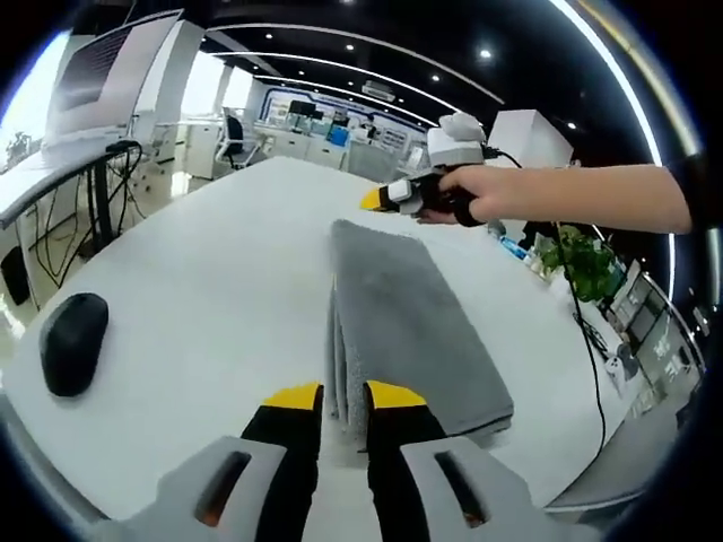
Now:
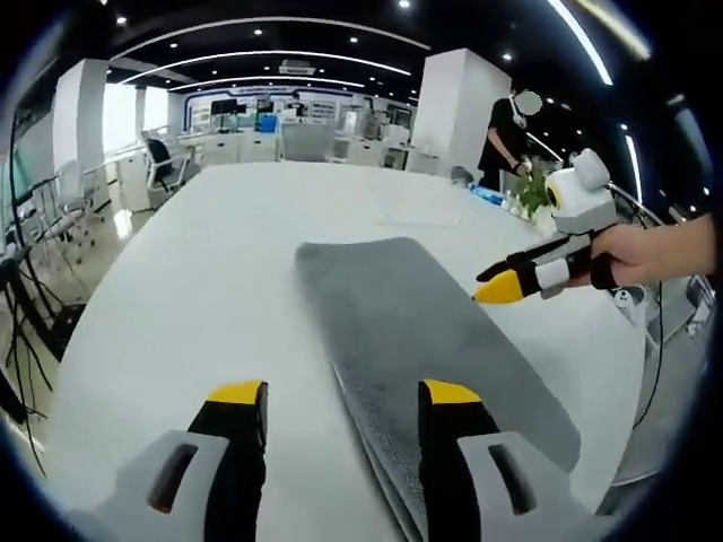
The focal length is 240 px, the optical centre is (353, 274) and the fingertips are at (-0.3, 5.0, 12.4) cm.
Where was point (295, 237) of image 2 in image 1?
[335, 217]
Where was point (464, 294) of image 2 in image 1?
[453, 297]
